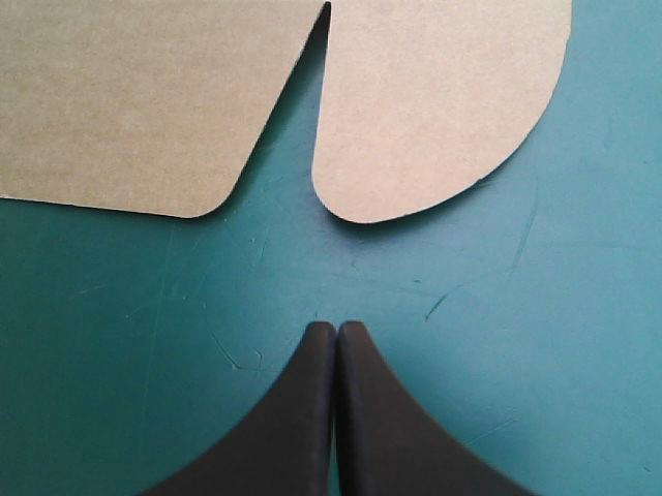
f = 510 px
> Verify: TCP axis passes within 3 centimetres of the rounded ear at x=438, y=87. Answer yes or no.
No
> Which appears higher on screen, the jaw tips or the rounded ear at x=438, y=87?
The rounded ear at x=438, y=87
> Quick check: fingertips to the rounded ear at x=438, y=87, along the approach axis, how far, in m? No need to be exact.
Approx. 0.11 metres
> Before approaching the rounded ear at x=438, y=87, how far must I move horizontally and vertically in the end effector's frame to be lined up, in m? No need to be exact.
Right 0.04 metres; up 0.05 metres
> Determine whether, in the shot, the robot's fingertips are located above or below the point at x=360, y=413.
Above
